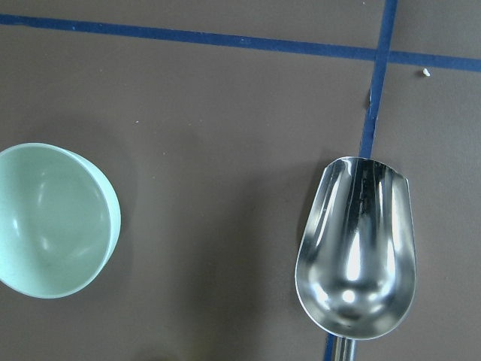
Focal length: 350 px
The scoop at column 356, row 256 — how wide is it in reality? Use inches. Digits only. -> 3.8
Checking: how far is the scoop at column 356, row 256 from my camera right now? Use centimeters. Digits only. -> 29.7
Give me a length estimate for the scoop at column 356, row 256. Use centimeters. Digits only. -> 15.3
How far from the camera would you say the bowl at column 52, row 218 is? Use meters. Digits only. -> 0.348
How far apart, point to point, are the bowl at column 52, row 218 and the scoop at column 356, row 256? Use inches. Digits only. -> 11.6
